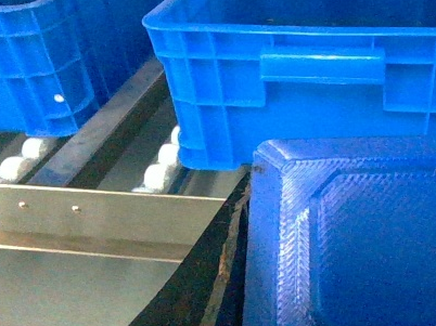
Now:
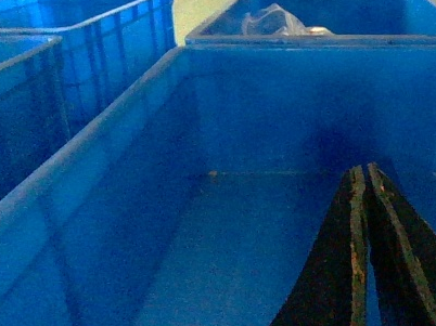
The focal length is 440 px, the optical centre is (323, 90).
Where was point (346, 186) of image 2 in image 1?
on the gripper
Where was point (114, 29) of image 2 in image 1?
out of view
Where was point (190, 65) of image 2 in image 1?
out of view
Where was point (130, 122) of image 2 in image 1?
out of view
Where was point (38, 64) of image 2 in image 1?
out of view
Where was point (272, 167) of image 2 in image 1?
[309, 16]
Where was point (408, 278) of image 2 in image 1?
on the gripper
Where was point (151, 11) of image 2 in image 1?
out of view
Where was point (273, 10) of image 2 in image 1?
out of view
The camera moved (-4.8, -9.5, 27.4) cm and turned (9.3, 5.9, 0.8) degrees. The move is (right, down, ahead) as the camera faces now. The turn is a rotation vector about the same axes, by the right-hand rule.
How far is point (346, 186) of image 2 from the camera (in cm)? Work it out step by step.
Same point in image 1: it moves with the camera, so can't triangulate
Depth by eye ≈ 9.7 cm
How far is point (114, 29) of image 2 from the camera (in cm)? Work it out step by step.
Same point in image 1: out of view, so can't triangulate
Depth by eye ≈ 67.9 cm
